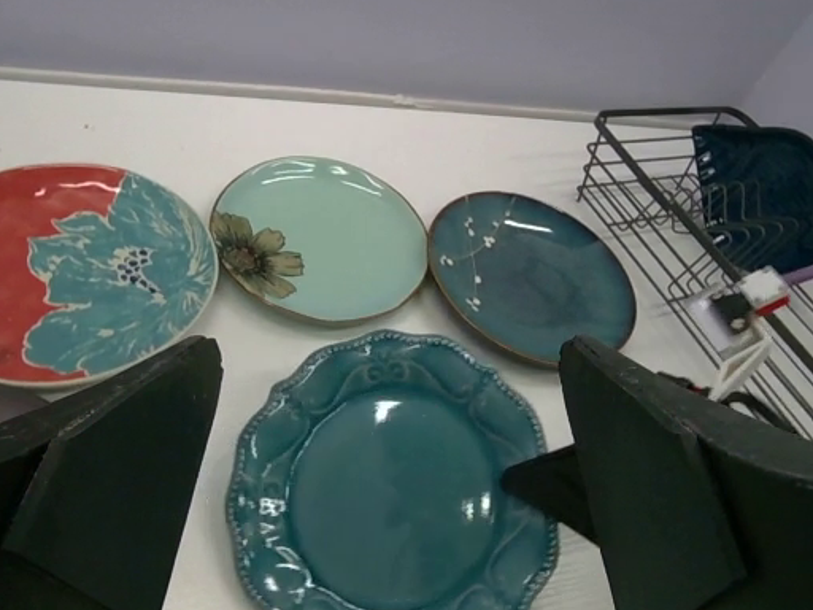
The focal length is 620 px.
the brown flower at pixel (x=256, y=259) measured width:
0.073 meters
estimated depth of the navy plate at pixel (x=524, y=272):
0.615 meters
the navy plate at pixel (x=524, y=272)_width:
0.211 meters
width across the pale mint plate at pixel (x=312, y=232):
0.193 meters
the rack at pixel (x=680, y=248) depth:
0.728 meters
nearest pick (the teal scalloped plate at pixel (x=380, y=537), the pale mint plate at pixel (x=312, y=232)):
the teal scalloped plate
